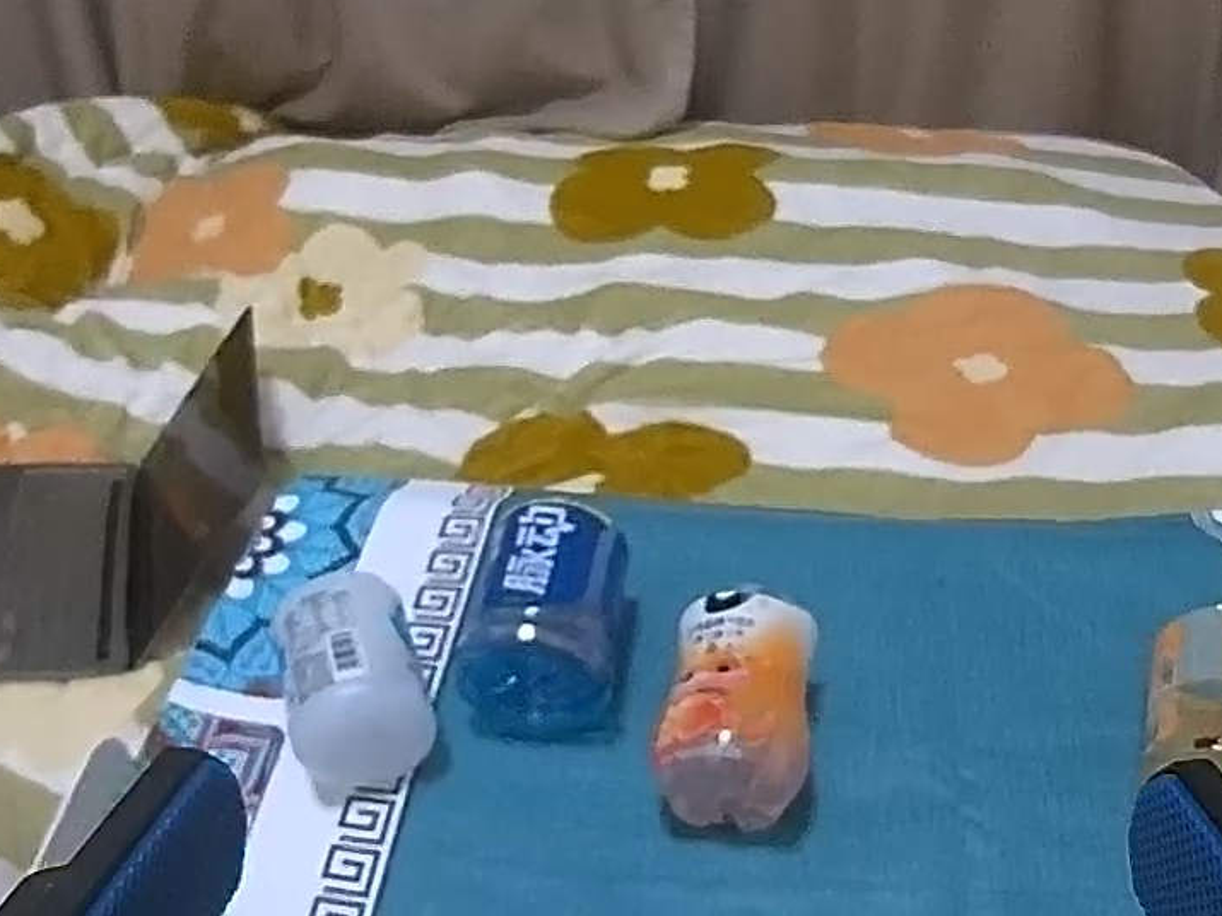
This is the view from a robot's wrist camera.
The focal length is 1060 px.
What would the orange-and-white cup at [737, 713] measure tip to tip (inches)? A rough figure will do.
4 inches
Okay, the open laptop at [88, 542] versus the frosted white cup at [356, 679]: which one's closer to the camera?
the frosted white cup
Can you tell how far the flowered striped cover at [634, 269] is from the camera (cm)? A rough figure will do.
109 centimeters
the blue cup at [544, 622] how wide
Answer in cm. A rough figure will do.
7 centimeters
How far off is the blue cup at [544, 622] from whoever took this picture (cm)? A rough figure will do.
40 centimeters
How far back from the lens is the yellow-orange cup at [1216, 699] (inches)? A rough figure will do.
14 inches
